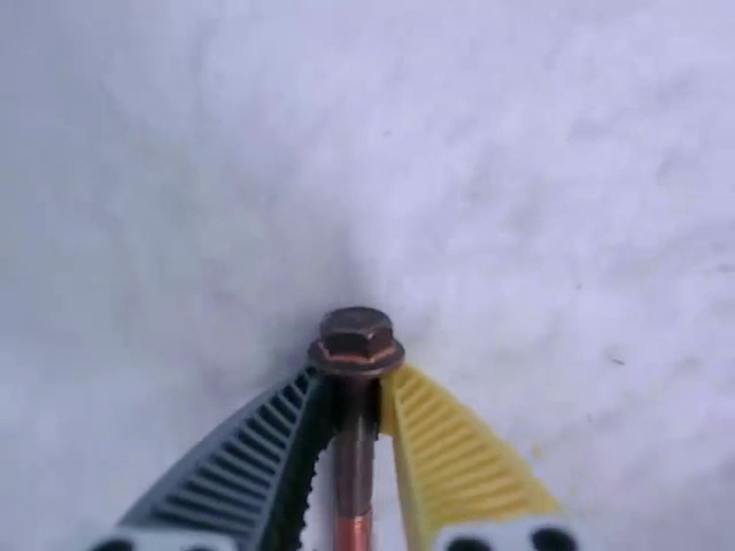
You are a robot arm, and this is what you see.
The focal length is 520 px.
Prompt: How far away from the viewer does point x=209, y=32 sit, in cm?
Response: Maybe 10.8 centimeters.

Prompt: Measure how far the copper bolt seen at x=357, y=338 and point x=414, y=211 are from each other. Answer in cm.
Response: About 3.2 centimeters, straight-line.

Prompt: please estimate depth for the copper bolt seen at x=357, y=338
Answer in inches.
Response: 4.3 inches.

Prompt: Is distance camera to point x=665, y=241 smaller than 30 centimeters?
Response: yep

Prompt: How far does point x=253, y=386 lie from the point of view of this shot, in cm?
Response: Its depth is about 12.4 centimeters.

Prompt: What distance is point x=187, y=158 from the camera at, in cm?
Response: 11.2 centimeters from the camera.

